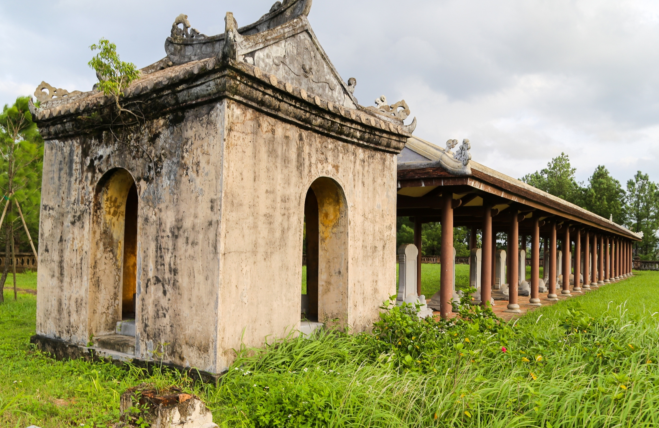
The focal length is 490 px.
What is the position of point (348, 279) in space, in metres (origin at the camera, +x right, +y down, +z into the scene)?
(0.25, 0.85, 6.29)

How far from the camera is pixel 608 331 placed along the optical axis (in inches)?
219

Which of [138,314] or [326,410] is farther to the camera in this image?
[138,314]

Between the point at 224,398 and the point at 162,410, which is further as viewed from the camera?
the point at 224,398

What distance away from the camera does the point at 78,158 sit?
6193mm

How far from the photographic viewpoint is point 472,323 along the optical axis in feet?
18.4

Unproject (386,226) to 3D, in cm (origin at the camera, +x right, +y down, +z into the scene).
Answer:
(82, 19, 704)

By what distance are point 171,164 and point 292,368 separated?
2509mm

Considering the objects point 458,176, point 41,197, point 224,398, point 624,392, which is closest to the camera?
point 624,392

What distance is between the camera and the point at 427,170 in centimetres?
837

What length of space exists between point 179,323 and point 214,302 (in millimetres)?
584

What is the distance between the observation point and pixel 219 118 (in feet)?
15.7

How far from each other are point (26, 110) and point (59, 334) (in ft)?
22.9

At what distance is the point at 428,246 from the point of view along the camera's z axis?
4319 centimetres

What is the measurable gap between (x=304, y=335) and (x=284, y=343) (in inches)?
17.3

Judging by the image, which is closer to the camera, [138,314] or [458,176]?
[138,314]

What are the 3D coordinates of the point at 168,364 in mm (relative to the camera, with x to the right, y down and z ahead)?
(-1714, 1592, 5096)

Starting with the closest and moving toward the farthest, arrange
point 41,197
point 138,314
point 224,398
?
point 224,398 → point 138,314 → point 41,197

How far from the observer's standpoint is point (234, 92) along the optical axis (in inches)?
189

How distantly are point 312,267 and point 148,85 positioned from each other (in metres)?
3.64

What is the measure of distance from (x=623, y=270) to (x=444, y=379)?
31865mm

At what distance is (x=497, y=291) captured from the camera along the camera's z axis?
54.1ft

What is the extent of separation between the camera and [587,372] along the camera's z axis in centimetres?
452
